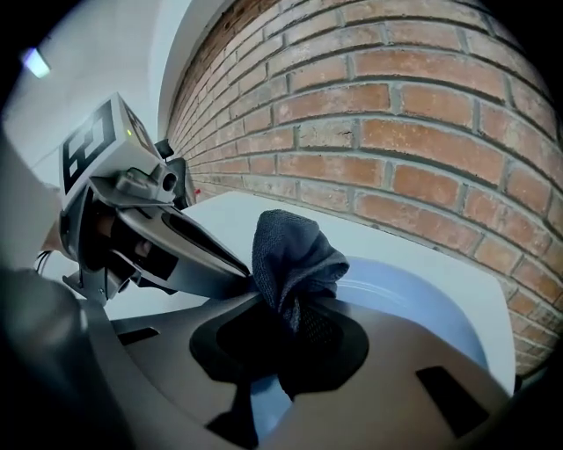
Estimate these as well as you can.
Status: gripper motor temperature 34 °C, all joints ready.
Give me the direct distance from the cloth at (294, 255) to point (323, 105). Answer: roughly 254 millimetres
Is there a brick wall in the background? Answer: Yes, there is.
Let me know the depth of point (323, 105). Answer: roughly 180 millimetres
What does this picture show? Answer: A gripper holds a bunched-up dark blue cloth above a light blue round surface on a white table, with another robotic gripper to the left and bricks behind.
Work out how far point (282, 105) is from the camera's viewpoint. Answer: roughly 225 millimetres
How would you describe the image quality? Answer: The view has strong fisheye distortion with dark corners, and the picture looks a little soft.
Does point (325, 321) appear closer to the camera than the cloth at (294, 255) in this picture? Reply YES or NO. Answer: YES
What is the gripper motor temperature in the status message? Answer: The gripper motor temperature is 34 °C.
